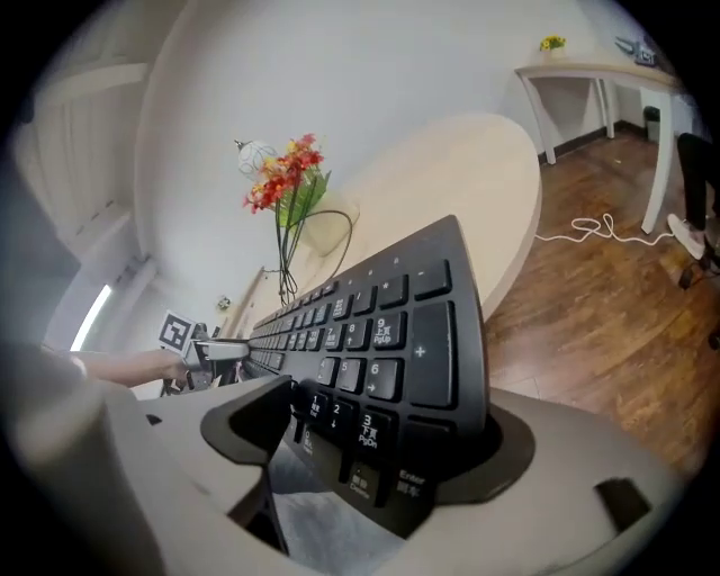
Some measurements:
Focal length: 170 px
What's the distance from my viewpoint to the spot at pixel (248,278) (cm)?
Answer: Looks like 187.6 cm.
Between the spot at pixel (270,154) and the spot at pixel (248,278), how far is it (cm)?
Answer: ~187.5 cm
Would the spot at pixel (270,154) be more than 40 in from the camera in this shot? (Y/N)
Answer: N.
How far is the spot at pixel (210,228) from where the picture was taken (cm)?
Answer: That's 144.6 cm.
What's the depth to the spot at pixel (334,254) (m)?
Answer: 0.315 m or so.
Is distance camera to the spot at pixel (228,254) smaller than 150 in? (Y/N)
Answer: Y.
